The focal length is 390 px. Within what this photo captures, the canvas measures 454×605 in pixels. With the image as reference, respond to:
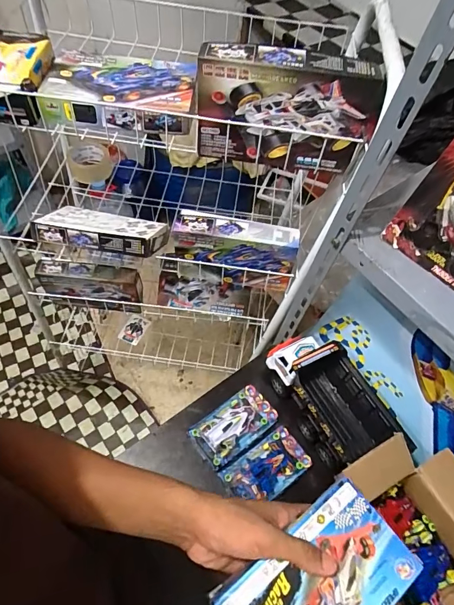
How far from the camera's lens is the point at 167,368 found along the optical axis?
1.68 meters

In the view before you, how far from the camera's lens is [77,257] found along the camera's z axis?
98.3 centimetres

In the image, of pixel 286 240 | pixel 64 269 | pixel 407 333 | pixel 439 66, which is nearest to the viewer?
pixel 439 66

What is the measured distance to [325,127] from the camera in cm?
53.1

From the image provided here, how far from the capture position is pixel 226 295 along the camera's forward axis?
97.5 cm

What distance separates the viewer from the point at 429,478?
0.67m

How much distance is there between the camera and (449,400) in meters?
0.78

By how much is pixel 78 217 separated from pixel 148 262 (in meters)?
0.29

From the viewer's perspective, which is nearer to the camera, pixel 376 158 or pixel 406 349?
pixel 376 158

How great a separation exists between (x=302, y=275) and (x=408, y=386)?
1.145 feet

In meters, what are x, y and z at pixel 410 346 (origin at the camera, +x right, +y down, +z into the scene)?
(0.380, 0.091, 0.800)

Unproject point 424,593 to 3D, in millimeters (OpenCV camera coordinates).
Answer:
(311, 459, 608)

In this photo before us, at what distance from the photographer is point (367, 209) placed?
59.9 centimetres

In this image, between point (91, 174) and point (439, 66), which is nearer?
point (439, 66)

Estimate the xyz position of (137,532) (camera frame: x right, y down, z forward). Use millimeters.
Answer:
(-86, 219, 369)

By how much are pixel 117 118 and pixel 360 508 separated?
612 mm

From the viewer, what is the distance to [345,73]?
47.9 centimetres

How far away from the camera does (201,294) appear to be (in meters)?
0.97

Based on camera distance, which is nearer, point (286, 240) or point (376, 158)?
point (376, 158)

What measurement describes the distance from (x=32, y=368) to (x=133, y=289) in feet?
3.19

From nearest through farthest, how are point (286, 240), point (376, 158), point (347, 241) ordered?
point (376, 158) < point (347, 241) < point (286, 240)

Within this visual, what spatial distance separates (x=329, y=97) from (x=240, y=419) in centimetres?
60.5

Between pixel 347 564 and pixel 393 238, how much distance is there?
1.378ft
